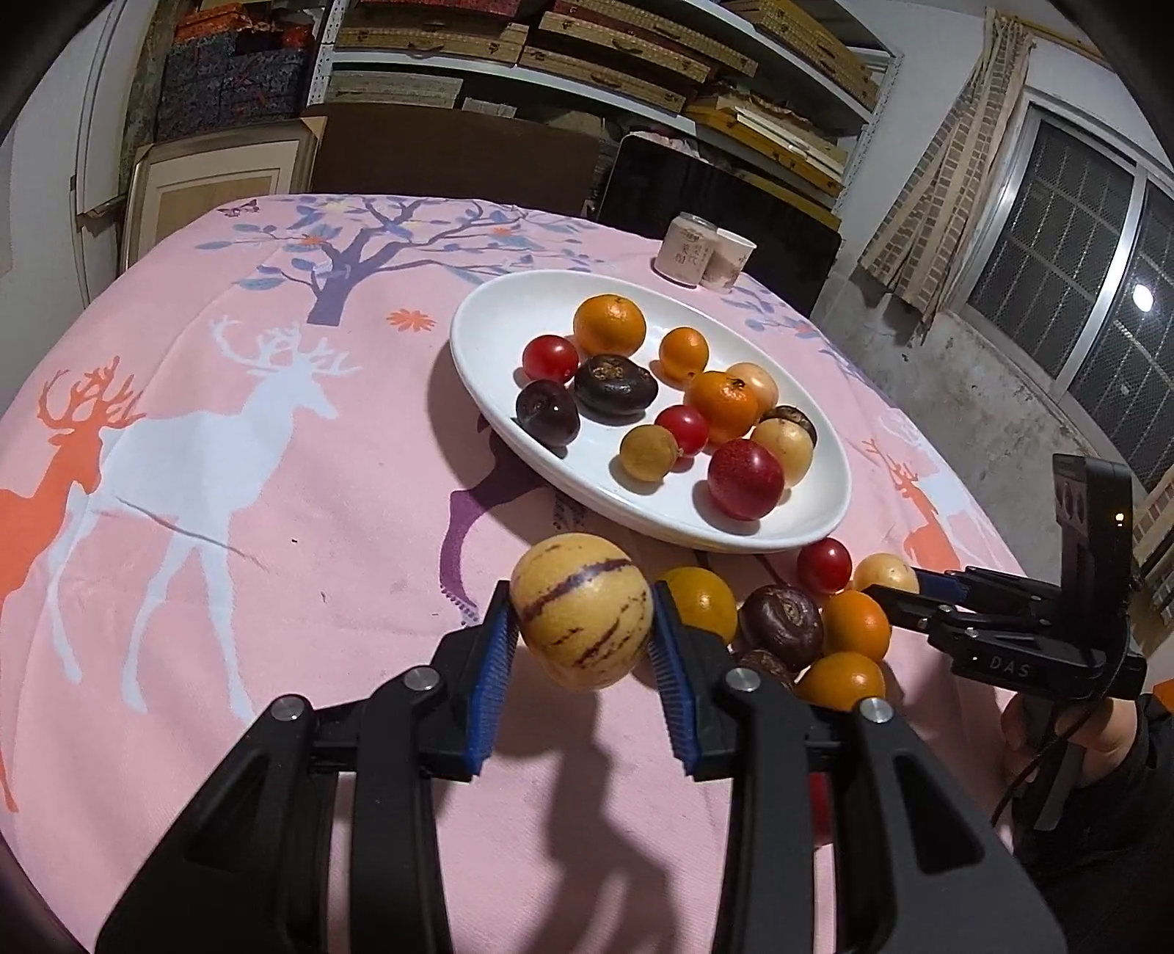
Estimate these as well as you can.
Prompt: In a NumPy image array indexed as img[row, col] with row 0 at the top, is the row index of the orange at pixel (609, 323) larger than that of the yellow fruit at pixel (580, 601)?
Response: no

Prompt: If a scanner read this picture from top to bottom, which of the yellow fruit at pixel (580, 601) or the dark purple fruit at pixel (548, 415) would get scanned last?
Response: the yellow fruit

